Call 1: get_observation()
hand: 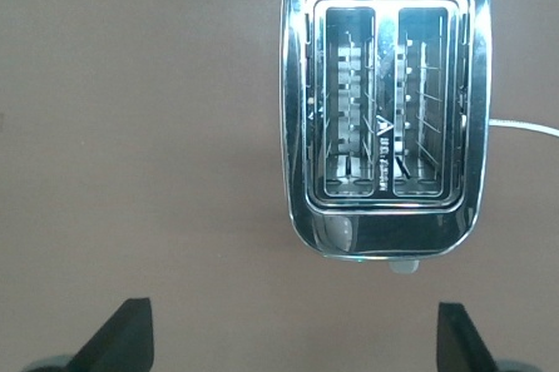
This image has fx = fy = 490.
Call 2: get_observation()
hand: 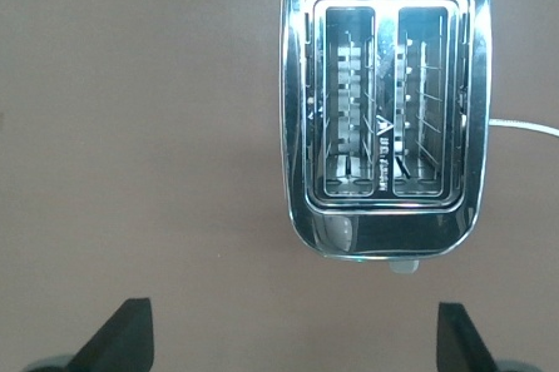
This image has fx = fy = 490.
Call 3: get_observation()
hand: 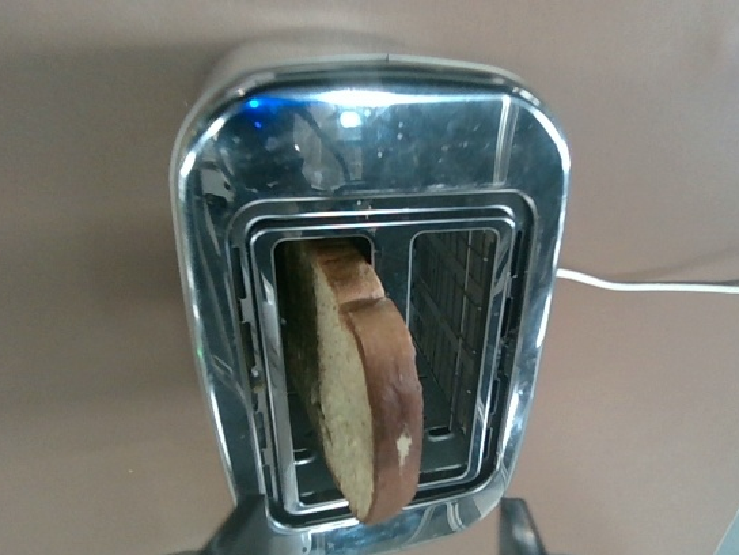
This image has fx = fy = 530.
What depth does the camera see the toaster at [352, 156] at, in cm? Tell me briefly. Maybe 17.9cm.
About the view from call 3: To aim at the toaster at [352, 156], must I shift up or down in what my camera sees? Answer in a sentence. Move the hand up.
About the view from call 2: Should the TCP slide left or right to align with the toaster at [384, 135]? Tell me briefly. Right, I think.
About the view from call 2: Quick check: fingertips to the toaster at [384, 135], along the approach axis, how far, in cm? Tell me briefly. Something like 21.1cm.
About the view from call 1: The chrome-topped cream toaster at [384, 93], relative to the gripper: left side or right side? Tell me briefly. Looks like right.
